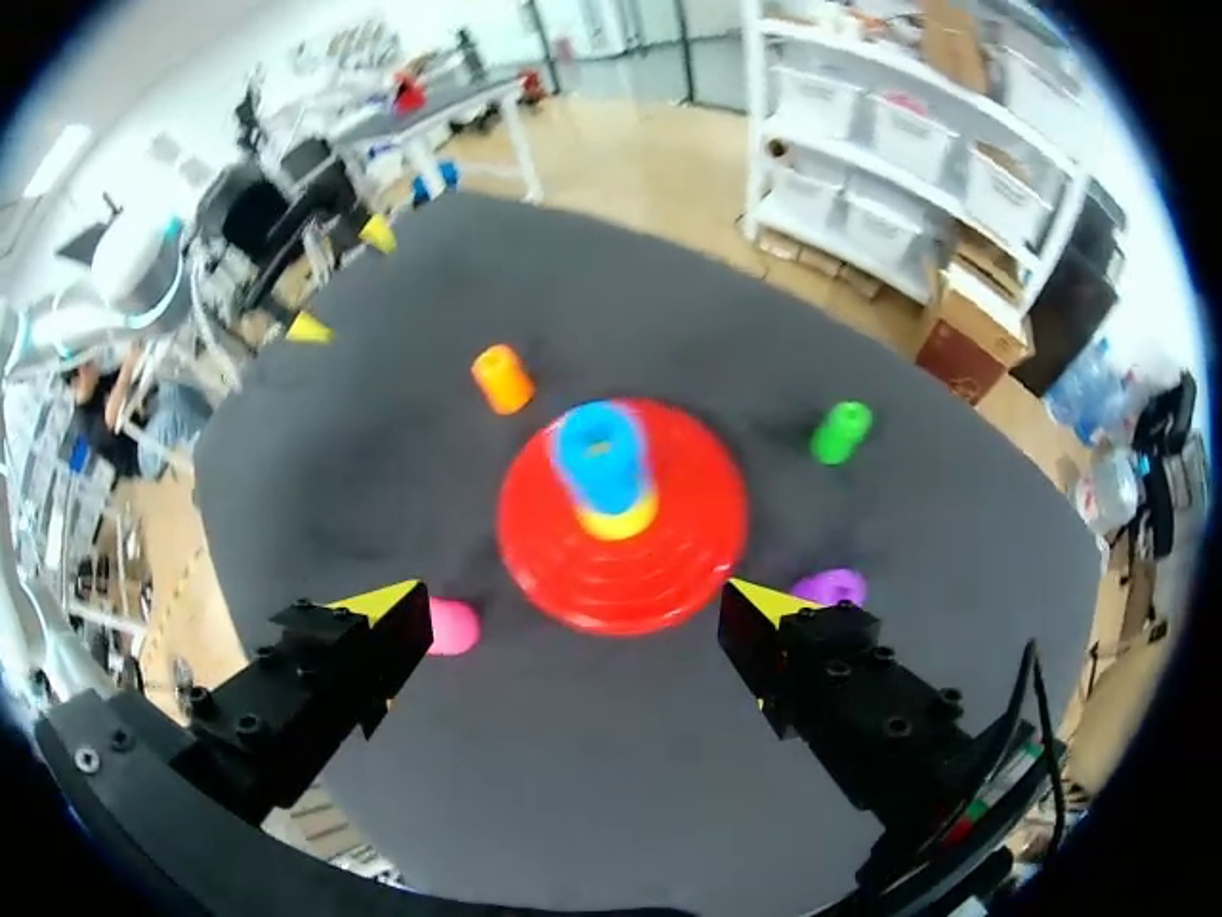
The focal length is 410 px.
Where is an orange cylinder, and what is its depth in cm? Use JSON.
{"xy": [503, 381], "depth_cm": 31.3}
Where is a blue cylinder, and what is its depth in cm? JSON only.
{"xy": [596, 440], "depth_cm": 18.9}
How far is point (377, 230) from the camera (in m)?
0.27
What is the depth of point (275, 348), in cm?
48.5
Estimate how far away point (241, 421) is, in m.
0.43
